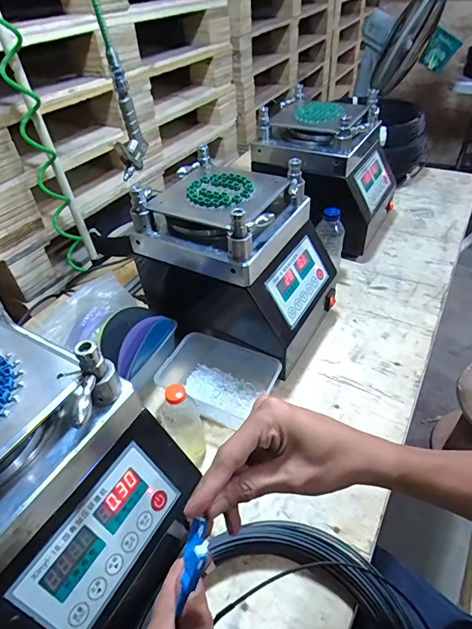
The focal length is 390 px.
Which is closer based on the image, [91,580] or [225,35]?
[91,580]

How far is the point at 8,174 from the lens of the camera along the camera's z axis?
0.809 meters

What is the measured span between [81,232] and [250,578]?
30.75 inches

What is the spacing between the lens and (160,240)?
0.599m

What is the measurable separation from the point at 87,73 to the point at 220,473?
40.69 inches

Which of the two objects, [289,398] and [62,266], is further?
[62,266]

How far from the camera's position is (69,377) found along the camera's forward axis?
35.6cm

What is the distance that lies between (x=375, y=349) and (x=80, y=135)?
919 mm

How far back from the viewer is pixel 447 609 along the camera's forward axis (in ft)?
1.638

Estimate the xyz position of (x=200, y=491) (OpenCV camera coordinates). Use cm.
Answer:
(-2.4, 12.0, 26.6)

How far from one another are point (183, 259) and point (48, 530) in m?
0.381

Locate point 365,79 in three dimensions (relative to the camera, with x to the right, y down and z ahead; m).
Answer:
(0.605, -1.093, 1.826)

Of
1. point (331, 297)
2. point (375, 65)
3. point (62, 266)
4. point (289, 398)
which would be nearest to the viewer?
point (289, 398)

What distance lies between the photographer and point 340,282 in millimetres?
856

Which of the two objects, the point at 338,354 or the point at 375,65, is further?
the point at 375,65

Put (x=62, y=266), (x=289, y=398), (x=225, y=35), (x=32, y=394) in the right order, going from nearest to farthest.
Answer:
(x=32, y=394), (x=289, y=398), (x=62, y=266), (x=225, y=35)

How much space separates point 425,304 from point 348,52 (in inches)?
77.93

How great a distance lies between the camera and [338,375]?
2.219ft

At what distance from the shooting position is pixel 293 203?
2.081 ft

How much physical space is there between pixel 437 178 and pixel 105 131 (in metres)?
0.968

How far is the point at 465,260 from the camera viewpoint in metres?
2.140

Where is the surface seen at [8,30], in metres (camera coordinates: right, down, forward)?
(-0.383, -0.479, 0.661)

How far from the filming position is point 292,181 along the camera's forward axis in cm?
60.9
